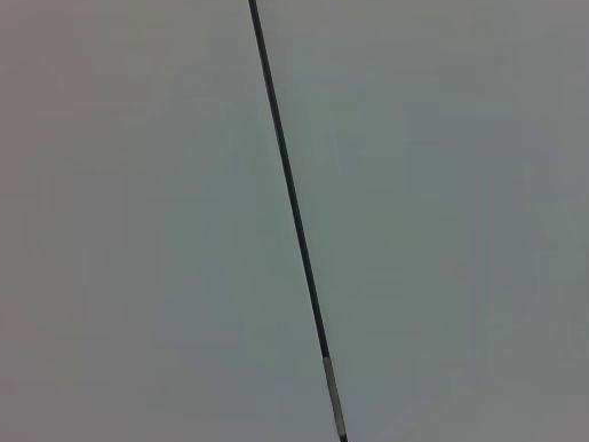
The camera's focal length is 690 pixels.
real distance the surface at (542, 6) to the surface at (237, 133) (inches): 7
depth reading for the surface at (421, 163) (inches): 15
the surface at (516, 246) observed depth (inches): 15
